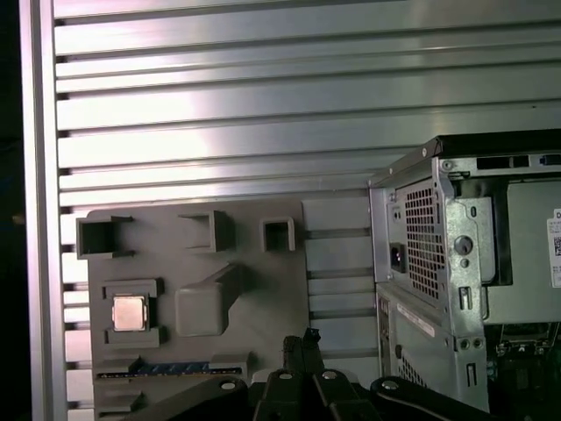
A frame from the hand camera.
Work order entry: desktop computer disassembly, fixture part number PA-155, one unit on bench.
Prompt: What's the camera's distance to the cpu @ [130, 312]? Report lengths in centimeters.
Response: Looks like 33.4 centimeters.

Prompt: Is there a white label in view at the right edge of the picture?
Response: Yes, there is.

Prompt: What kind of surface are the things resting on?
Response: They are resting on a silver metal surface with long parallel grooves.

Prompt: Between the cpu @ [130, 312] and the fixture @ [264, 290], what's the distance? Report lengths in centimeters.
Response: approx 13.1 centimeters

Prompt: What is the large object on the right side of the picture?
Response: It is an open metal computer case.

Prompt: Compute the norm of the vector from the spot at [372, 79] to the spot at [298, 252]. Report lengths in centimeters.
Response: It comes to 19.1 centimeters.

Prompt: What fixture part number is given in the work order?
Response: The fixture part number is PA-155.

